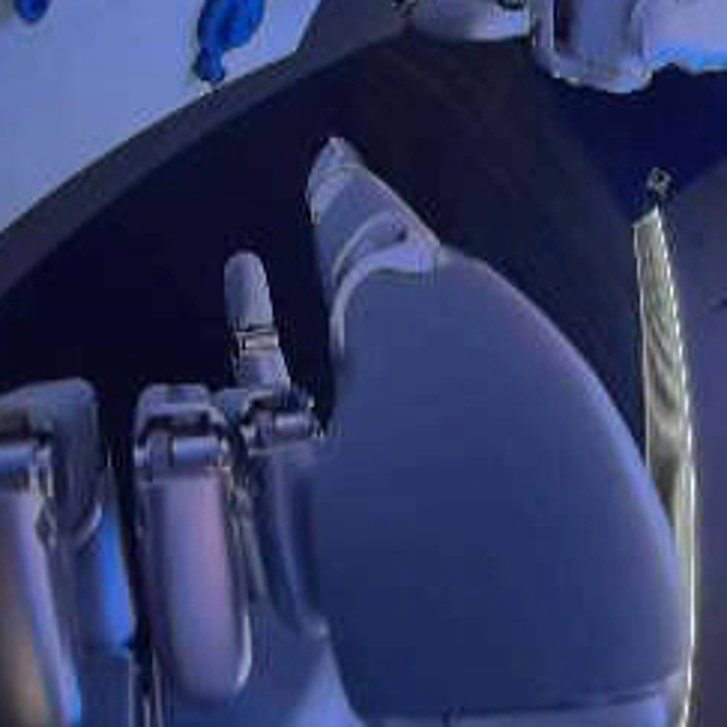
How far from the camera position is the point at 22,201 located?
18.3 cm

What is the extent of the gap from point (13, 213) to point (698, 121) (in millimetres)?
3183

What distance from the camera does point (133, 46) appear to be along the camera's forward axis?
7.26 inches

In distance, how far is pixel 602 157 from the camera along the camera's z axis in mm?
2220

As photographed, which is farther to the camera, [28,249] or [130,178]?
[130,178]

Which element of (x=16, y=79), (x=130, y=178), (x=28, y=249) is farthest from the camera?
(x=130, y=178)

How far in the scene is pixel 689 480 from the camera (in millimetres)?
1354

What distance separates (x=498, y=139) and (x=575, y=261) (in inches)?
22.04

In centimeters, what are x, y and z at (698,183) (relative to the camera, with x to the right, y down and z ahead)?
(222.8, -93.1, 203.2)

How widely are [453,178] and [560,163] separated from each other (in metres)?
1.061

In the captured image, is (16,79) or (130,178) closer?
(16,79)

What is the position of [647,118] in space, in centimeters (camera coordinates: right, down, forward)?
(184.2, -124.9, 204.0)

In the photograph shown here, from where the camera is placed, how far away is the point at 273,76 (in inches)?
16.02

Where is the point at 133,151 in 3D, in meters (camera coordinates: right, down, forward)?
(-0.187, -0.138, 0.278)

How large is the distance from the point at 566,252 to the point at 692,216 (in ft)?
4.248

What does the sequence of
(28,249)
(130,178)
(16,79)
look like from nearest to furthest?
(16,79) → (28,249) → (130,178)

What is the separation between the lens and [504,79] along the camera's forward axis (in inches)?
71.08

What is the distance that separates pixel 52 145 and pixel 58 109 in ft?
0.076

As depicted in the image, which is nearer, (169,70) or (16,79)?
(16,79)

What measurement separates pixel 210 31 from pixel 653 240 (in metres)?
2.824

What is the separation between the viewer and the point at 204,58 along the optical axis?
249mm

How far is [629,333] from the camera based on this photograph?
1828 mm

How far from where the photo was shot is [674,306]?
1857 mm
